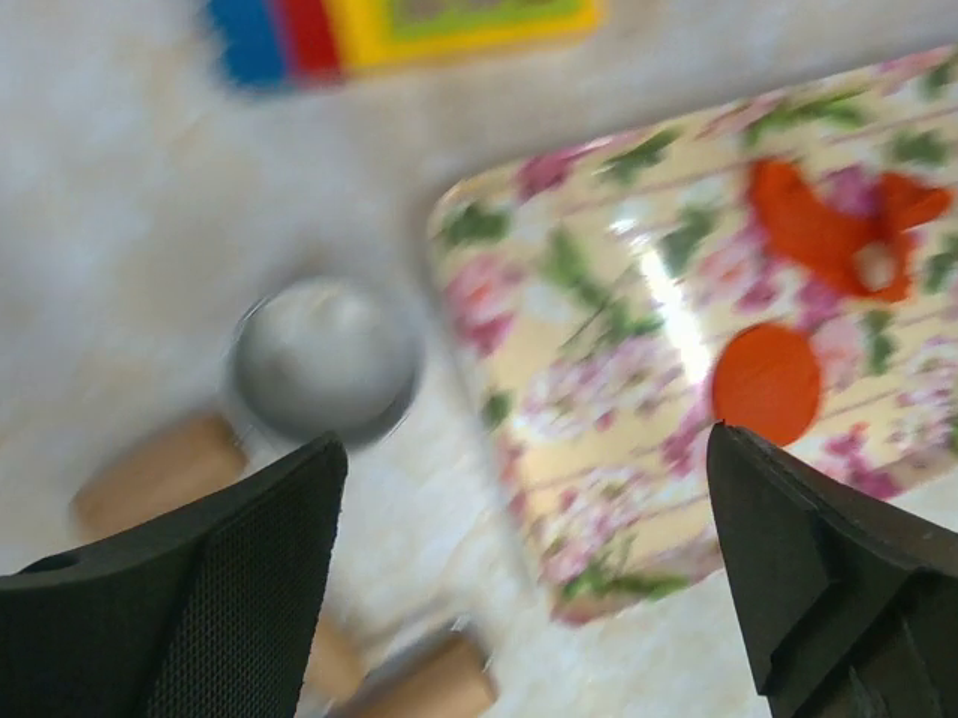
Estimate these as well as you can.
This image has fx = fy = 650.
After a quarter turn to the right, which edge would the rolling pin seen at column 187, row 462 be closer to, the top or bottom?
top

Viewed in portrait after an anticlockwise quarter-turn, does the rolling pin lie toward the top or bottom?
bottom

